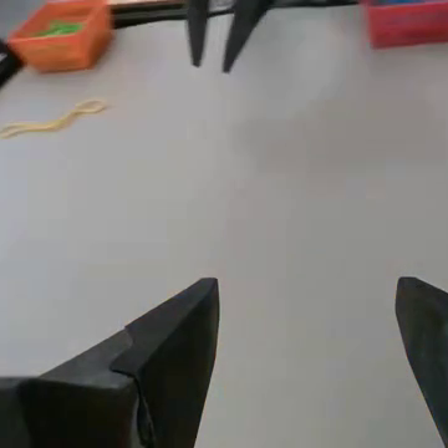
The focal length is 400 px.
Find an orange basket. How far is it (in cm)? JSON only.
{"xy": [65, 51], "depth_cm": 58.6}
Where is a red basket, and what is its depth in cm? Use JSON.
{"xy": [408, 24], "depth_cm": 52.4}
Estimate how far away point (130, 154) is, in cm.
45.4
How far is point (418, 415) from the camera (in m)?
0.251
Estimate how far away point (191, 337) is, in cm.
8.1
